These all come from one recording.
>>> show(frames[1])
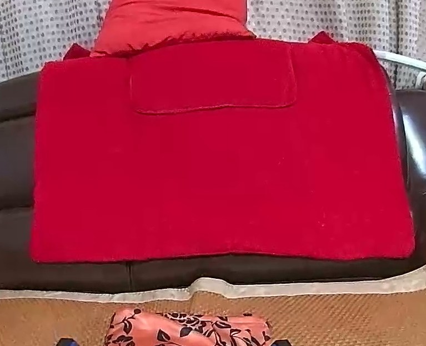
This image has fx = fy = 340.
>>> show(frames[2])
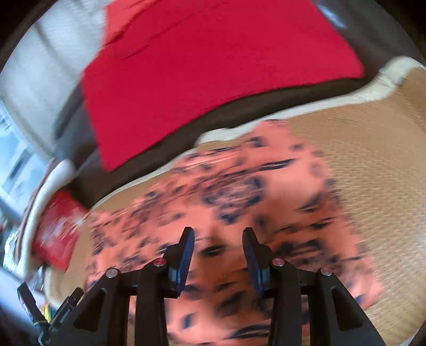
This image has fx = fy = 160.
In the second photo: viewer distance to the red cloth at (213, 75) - 32 cm
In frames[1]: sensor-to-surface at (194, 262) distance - 66 cm
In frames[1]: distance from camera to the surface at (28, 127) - 74 cm
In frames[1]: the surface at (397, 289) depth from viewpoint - 58 cm
